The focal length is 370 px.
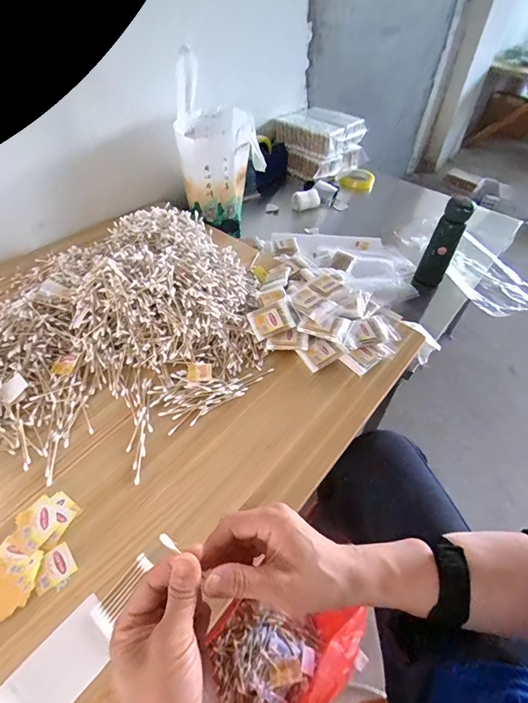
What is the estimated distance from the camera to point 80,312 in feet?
2.198

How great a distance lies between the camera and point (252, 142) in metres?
0.955

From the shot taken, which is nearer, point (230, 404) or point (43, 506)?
point (43, 506)

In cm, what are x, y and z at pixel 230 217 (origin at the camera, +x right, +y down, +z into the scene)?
(-9.1, -36.3, 101.4)

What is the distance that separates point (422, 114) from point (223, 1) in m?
1.475

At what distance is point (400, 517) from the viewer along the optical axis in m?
0.587

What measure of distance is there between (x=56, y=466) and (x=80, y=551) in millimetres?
133

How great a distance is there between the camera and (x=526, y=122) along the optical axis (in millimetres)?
2024

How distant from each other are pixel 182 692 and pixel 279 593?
8.3 cm

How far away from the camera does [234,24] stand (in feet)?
4.216

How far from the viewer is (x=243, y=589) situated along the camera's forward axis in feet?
0.898

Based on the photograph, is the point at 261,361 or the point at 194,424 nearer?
the point at 194,424

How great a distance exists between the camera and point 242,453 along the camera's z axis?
0.608m

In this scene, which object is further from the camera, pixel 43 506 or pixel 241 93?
pixel 241 93

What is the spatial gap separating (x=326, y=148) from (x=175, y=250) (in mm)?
828

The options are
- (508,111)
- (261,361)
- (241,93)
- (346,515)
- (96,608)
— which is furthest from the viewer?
(508,111)

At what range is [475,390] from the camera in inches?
55.00

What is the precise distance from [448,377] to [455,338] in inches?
9.60

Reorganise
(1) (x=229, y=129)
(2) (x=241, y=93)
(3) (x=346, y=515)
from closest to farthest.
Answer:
(3) (x=346, y=515) → (1) (x=229, y=129) → (2) (x=241, y=93)

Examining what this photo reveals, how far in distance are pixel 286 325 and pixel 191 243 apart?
0.251m

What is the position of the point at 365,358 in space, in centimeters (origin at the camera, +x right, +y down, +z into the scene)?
(19.0, 1.4, 70.1)

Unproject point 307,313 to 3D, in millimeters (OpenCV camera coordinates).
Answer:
(81, -71, 703)

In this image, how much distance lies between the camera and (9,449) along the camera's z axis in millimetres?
555
